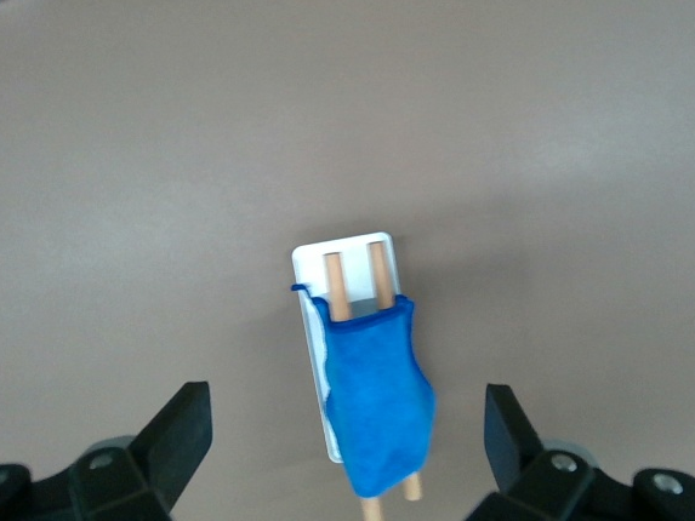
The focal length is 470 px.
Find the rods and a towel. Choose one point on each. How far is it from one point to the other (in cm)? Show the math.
Rods: pixel (334, 278), depth ≈ 37.8 cm
Towel: pixel (376, 395), depth ≈ 39.0 cm
Difference in the image plane ≈ 10.5 cm
Depth difference = 39.0 − 37.8 = 1.2 cm
Straight-line distance = √(difference in the image plane² + depth difference²) = √(10.5² + 1.2²) = 10.6 cm
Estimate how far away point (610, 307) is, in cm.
56.3
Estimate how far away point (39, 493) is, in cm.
10.1
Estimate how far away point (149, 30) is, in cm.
47.8
